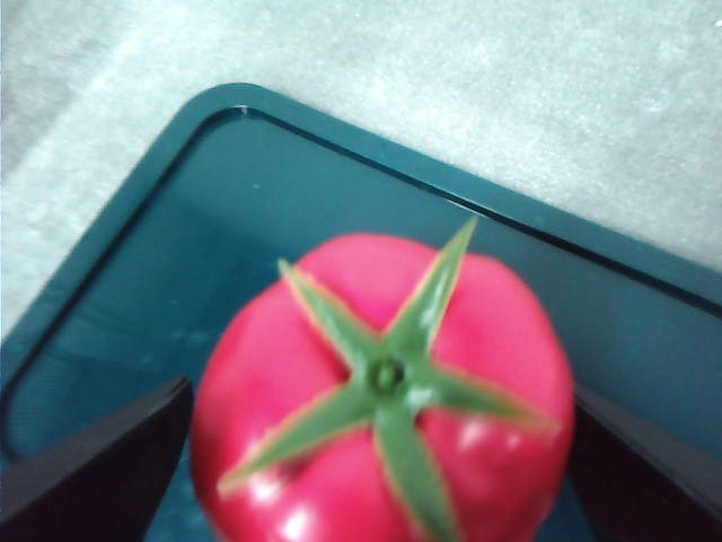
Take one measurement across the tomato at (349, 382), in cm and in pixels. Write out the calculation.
Physical size ≈ 6.8 cm
Endpoints: (202, 382), (572, 382)
Apparent size = 572 − 202 = 370 px
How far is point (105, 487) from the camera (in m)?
0.089
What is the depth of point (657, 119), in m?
0.173
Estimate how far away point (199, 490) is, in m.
0.092
